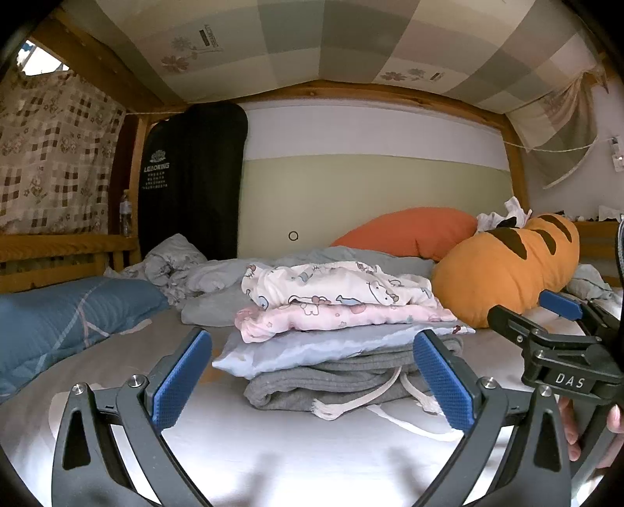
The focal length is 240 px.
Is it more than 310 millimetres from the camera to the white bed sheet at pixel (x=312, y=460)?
nope

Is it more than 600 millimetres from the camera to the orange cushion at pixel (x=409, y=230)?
yep

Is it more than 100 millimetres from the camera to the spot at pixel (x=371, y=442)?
yep

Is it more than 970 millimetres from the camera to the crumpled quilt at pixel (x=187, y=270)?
nope

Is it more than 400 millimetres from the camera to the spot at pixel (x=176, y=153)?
yep

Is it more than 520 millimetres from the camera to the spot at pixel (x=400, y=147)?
yep

